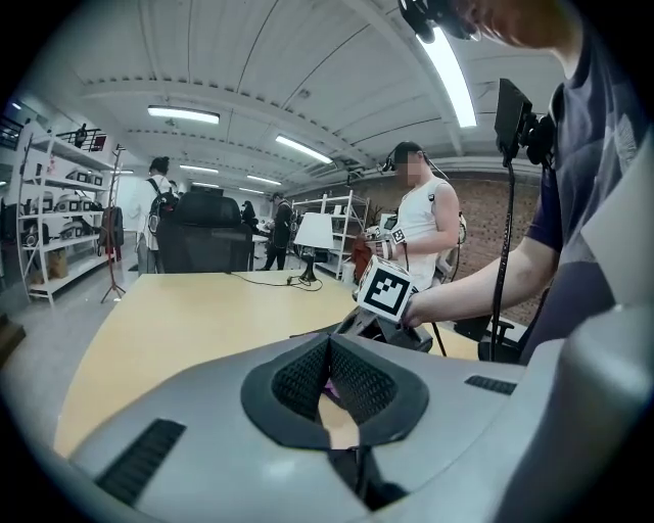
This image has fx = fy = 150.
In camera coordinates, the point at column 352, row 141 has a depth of 260.8 cm.
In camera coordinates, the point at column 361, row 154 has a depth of 293.4 cm.
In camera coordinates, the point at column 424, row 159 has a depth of 66.7 cm.
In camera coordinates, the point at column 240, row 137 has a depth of 259.7 cm.
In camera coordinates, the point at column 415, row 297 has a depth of 21.5 cm.
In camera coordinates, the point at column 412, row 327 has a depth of 21.7 cm.
